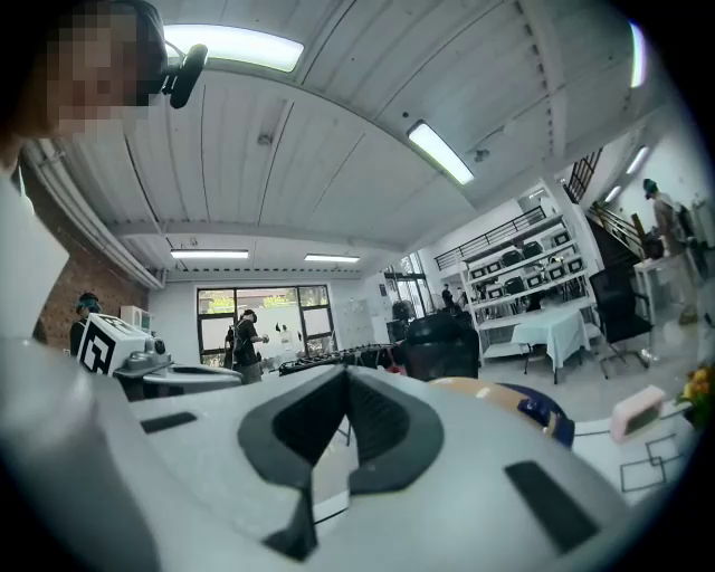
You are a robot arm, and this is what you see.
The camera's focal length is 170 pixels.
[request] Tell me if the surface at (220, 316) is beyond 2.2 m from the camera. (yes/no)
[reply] Yes.
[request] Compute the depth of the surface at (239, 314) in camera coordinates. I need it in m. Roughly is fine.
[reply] Around 3.7 m.
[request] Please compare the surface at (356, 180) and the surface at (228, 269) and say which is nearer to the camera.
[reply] The surface at (356, 180).
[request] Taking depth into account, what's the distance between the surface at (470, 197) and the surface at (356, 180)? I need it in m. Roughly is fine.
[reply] Around 2.2 m.
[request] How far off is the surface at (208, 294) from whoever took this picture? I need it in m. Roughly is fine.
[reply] Around 3.4 m.
